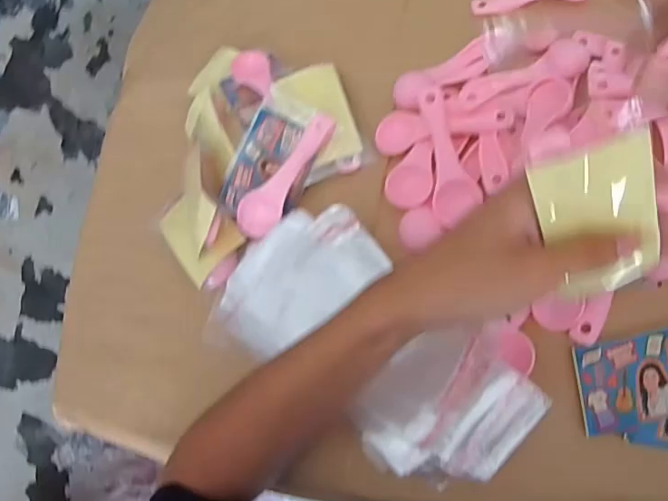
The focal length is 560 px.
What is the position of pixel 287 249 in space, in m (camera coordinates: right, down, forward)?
(-0.035, -0.001, 0.420)

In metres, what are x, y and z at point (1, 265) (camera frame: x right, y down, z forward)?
(-0.632, 0.045, 0.914)

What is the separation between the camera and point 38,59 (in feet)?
3.06

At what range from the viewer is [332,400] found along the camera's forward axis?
314mm

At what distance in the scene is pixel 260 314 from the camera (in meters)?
0.41

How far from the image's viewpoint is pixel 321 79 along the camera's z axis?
458mm

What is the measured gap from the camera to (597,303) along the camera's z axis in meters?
0.34

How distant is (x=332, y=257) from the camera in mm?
403

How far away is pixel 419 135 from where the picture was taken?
0.43 m

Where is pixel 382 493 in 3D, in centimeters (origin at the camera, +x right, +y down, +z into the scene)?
(2.5, 16.0, 34.0)

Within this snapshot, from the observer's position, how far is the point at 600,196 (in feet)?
0.75

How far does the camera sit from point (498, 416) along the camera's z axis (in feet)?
1.05
